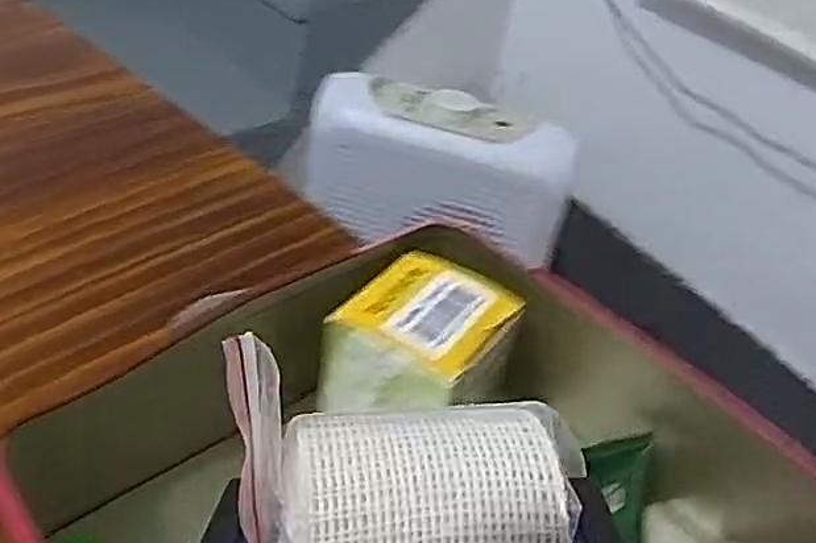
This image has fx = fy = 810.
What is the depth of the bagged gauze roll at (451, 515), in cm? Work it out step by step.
Actual size ≈ 4.3 cm
Edges: (245, 535), (574, 504)
Size in pixels = √((574 - 245)² + (535 - 504)²) = 330 px
Distance from the camera = focal length × actual size / size in pixels = 810 × 4.3 / 330 = 10.6 cm
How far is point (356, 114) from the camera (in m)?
0.673
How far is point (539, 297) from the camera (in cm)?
27.1
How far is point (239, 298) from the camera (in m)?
0.242
